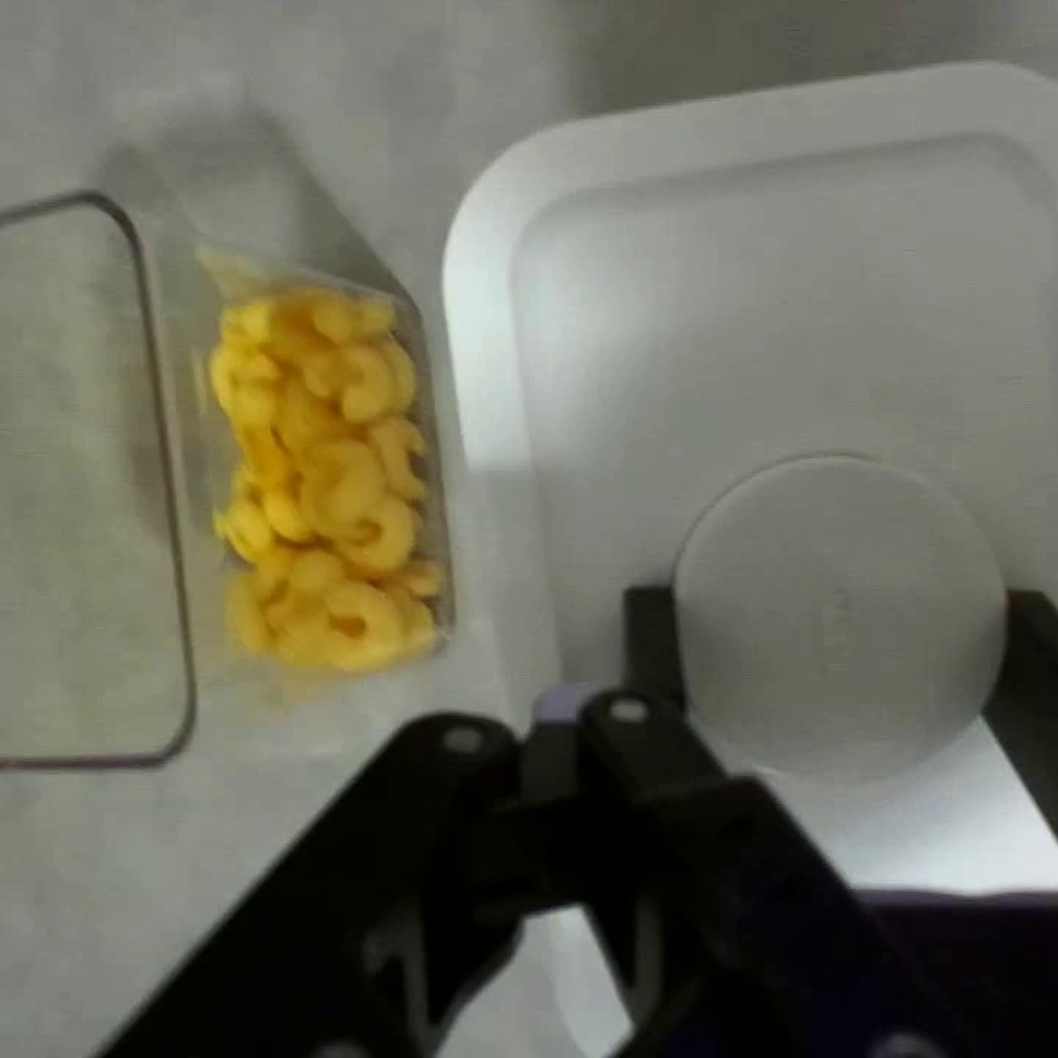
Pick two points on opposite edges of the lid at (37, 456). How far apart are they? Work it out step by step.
Real span ~ 15.8 cm
Endpoints: (8, 210), (74, 764)
Span in pixels = sqrt((74 - 8)**2 + (764 - 210)**2) = 558 px
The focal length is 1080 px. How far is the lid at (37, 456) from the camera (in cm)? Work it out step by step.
Depth = focal length * real span / span in pixels = 1080 * 15.8 / 558 = 30.6 cm
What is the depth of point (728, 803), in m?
0.100
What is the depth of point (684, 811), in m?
0.098
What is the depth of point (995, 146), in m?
0.168
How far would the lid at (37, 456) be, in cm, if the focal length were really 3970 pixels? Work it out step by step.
Depth = focal length * real span / span in pixels = 3970 * 15.8 / 558 = 112.4 cm
